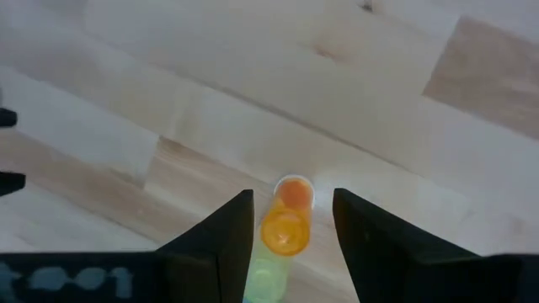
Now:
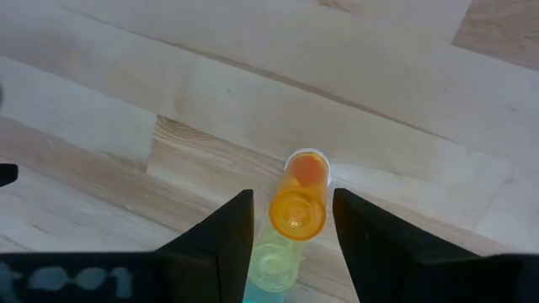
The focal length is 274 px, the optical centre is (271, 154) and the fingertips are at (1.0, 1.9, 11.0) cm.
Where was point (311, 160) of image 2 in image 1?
[298, 185]
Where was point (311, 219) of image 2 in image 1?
[296, 237]
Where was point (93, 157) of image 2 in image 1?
[94, 172]
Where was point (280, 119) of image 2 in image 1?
[273, 148]
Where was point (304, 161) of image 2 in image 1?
[292, 185]
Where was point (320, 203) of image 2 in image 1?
[305, 224]
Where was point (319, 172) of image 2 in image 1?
[305, 197]
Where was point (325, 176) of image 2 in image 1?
[310, 200]
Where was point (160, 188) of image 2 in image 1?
[155, 204]
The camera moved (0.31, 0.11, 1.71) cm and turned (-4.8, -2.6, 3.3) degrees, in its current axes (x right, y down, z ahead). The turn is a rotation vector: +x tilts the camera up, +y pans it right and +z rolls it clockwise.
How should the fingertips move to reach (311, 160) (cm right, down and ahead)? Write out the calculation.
In image 1: (298, 185)
Lens distortion: small
Without the rotation = (298, 185) rotated by (4.8, 2.6, -3.3) degrees = (312, 160)
Disparity in x = 312 - 311 = 1 px, too small to triangulate
Depth by eye ≈ 15.1 cm
Right of the camera = (x - centre x) * depth / focal length = (311 - 271) * 15.1 / 274 = 2.2 cm
Down from the camera = (y - centre y) * depth / focal length = (160 - 154) * 15.1 / 274 = 0.3 cm
From the fingertips = (right, down, depth) - fingertips = (2.2, 0.3, 15.1) - (1.0, 1.9, 11.0) = (1.2, -1.6, 4.1) cm
Would closing now pinch that exact spot? no
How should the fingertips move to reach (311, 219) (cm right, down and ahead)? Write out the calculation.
In image 1: (296, 237)
Lens distortion: small
Without the rotation = (296, 237) rotated by (4.8, 2.6, -3.3) degrees = (312, 211)
Disparity in y = 211 - 219 = -8 px, too small to triangulate
Depth by eye ≈ 10.3 cm
Right of the camera = (x - centre x) * depth / focal length = (311 - 271) * 10.3 / 274 = 1.5 cm
Down from the camera = (y - centre y) * depth / focal length = (219 - 154) * 10.3 / 274 = 2.4 cm
From the fingertips = (right, down, depth) - fingertips = (1.5, 2.4, 10.3) - (1.0, 1.9, 11.0) = (0.5, 0.5, -0.7) cm
Would closing now pinch that exact spot? yes
